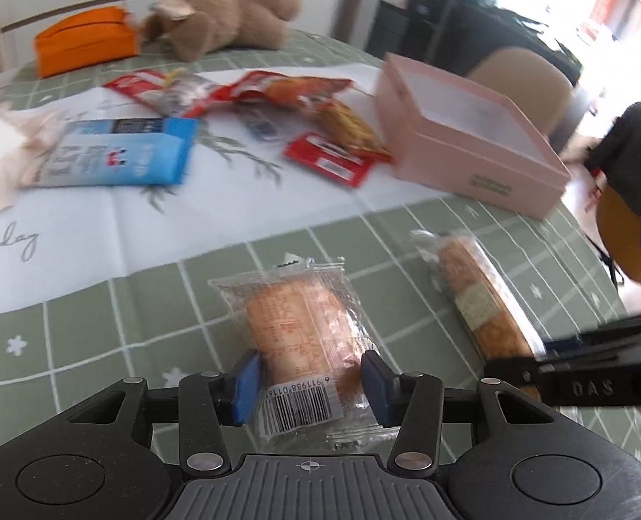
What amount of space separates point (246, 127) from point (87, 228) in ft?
0.583

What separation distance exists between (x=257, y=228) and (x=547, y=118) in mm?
988

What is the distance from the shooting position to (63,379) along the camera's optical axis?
0.144 meters

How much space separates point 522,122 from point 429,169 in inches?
8.21

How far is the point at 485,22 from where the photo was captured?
1.645 m

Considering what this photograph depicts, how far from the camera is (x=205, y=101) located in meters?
0.306

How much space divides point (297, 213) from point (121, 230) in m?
0.127

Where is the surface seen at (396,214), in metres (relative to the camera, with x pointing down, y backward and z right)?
(-0.038, -0.285, 0.062)

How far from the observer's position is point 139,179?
235 millimetres

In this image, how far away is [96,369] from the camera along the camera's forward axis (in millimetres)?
154

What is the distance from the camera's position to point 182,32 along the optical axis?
0.375 metres

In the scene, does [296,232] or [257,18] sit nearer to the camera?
[296,232]

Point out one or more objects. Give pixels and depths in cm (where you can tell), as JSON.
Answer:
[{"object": "green checked tablecloth", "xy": [86, 331], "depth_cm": 16.5}, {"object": "white cloth", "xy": [72, 246], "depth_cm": 19.6}, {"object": "orange pouch", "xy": [81, 47], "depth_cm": 33.4}, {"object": "clear wrapper", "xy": [298, 321]}, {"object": "blue packet", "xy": [119, 156], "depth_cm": 23.6}, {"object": "plush toy", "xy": [232, 19], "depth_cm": 40.3}]

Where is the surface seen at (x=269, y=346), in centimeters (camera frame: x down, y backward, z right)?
(3.5, -13.8, -2.0)

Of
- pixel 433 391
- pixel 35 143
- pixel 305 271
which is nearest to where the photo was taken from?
pixel 433 391

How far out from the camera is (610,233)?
1313 mm

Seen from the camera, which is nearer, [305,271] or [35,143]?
[305,271]

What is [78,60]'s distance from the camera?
34.7 centimetres
